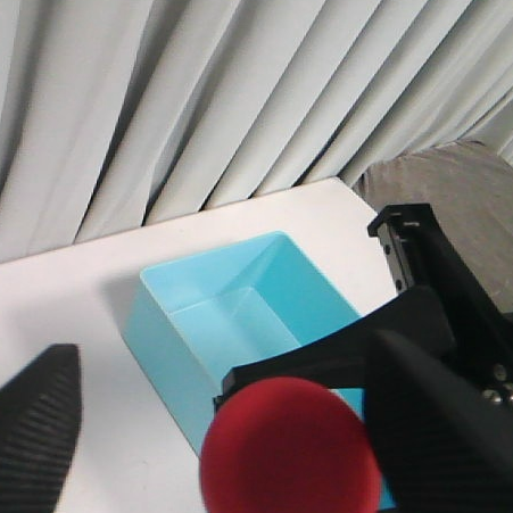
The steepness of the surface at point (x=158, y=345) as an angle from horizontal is 85°.
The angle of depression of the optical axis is 38°.
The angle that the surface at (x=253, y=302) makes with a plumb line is 89°.
